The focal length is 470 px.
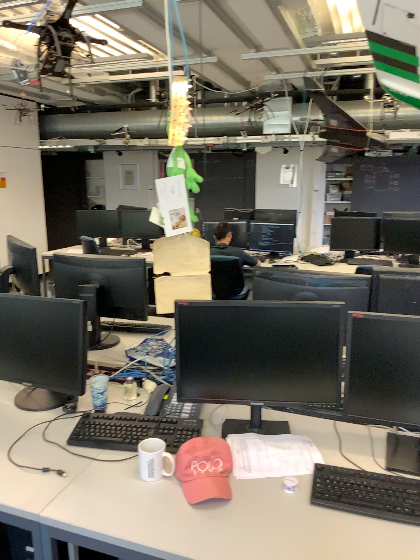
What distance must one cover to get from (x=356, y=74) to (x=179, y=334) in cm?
363

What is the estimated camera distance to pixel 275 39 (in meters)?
4.03

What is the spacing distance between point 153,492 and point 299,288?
46.2 inches

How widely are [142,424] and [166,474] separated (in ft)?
0.92

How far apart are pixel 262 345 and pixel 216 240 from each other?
3.25 m

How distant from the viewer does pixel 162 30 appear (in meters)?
3.91

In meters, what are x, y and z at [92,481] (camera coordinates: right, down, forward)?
(-0.35, 0.62, 1.40)

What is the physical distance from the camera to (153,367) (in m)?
2.13

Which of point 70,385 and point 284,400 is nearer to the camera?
point 284,400

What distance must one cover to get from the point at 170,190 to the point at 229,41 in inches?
125

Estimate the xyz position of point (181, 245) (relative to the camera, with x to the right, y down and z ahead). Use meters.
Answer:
(-0.10, -0.11, 1.72)

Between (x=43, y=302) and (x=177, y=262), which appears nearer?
(x=177, y=262)

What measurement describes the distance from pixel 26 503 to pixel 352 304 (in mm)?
1481

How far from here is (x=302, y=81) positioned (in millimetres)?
4441

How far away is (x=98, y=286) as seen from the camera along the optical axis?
2520mm

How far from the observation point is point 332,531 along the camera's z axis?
1.21m

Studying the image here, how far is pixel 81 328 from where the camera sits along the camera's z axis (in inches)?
72.6

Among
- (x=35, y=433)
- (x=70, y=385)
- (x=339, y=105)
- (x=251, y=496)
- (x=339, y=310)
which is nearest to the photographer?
(x=251, y=496)

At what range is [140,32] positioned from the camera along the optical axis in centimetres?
391

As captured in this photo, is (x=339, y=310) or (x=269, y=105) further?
(x=269, y=105)

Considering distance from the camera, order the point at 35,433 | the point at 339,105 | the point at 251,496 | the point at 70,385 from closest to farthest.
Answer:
1. the point at 251,496
2. the point at 35,433
3. the point at 70,385
4. the point at 339,105

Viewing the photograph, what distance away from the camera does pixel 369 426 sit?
171 cm

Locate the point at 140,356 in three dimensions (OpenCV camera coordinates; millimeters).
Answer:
(-335, 402, 2260)
